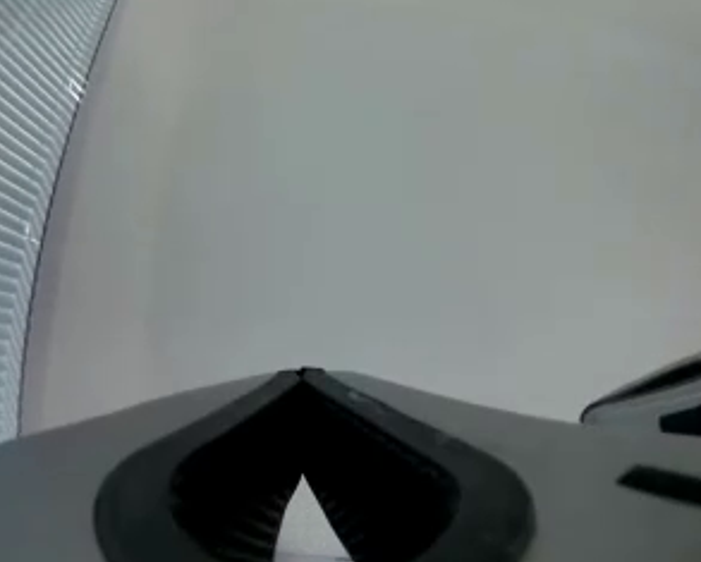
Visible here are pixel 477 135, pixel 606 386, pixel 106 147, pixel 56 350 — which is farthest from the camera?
pixel 477 135

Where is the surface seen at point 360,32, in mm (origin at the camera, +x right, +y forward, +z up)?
(45, 812, 650)

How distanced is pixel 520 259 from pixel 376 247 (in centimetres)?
27.7

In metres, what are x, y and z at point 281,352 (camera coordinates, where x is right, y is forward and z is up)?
(-0.126, 0.674, -0.136)

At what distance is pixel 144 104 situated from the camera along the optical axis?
672 millimetres

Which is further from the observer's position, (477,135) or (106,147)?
(477,135)

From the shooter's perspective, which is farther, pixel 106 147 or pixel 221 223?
pixel 221 223

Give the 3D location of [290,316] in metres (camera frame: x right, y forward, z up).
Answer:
(-0.112, 0.686, -0.070)

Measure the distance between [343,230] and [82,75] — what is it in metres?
0.605

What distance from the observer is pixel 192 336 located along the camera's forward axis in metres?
0.686

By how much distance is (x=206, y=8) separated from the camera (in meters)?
0.878

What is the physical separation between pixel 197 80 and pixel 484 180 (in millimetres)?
777

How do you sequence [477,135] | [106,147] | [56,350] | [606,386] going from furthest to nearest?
1. [477,135]
2. [606,386]
3. [106,147]
4. [56,350]

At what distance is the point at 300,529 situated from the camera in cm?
60.9

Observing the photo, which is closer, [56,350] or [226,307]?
[56,350]

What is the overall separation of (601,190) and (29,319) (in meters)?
1.062

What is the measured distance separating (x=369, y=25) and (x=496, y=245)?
66.0 cm

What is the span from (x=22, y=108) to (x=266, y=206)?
495 millimetres

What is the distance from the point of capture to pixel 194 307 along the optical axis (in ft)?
2.291

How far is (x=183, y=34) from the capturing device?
32.68 inches

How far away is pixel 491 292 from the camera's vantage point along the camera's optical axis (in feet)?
2.213

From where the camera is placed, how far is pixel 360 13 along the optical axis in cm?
82.6

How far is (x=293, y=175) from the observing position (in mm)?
743
